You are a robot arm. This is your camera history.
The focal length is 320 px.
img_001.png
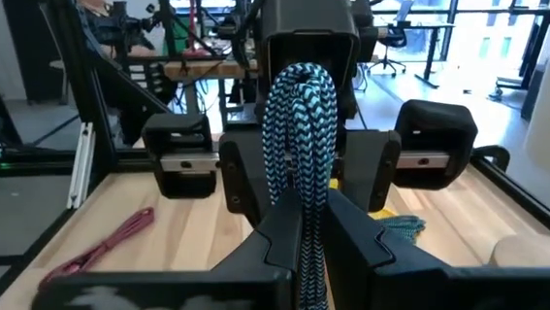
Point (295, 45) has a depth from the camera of 0.15 m.
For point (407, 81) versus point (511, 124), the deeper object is point (407, 81).
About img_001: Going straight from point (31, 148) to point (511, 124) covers 3.60 m.
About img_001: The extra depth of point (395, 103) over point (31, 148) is 2.68 m.
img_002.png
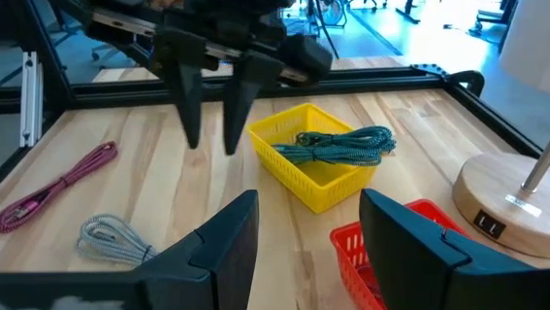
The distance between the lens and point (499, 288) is 0.05 m.
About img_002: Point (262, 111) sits 0.56 m from the camera.
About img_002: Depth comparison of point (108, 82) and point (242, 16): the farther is point (108, 82).
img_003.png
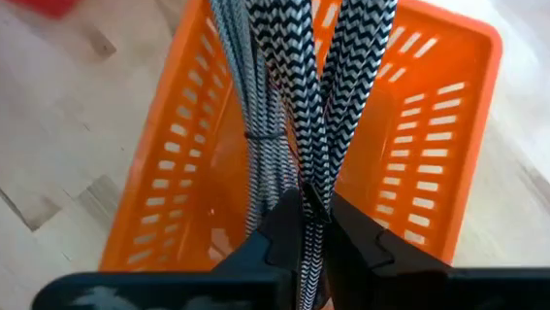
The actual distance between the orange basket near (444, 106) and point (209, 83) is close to 0.10 m.
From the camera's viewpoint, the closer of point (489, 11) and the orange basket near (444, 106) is the orange basket near (444, 106).
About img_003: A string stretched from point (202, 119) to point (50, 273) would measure 0.11 m.
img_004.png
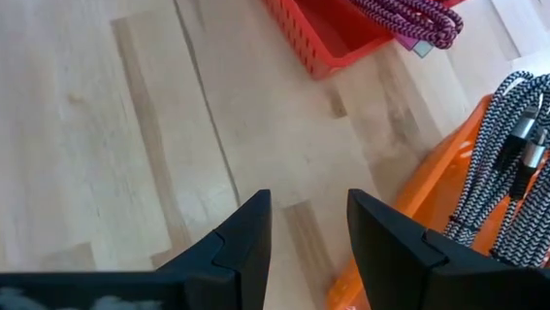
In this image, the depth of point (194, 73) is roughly 0.21 m.
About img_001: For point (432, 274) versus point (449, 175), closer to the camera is point (432, 274).
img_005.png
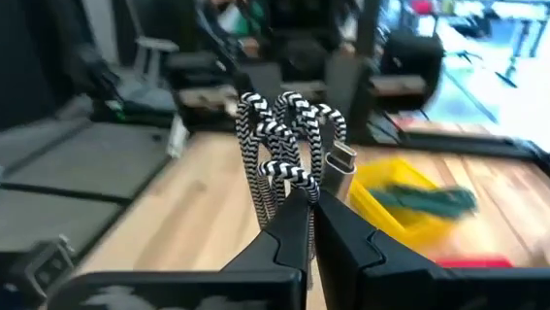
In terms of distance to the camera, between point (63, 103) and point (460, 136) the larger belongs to point (63, 103).
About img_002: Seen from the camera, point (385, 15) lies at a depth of 4.26 m.
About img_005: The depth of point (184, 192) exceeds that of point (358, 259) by 0.47 m.
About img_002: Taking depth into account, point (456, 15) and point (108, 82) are 4.36 m apart.
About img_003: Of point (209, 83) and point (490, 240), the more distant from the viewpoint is point (490, 240).
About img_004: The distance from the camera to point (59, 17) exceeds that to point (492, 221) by 0.05 m.
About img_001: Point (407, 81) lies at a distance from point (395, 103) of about 1.05 m.
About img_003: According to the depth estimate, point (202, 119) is 0.14 m from the camera.
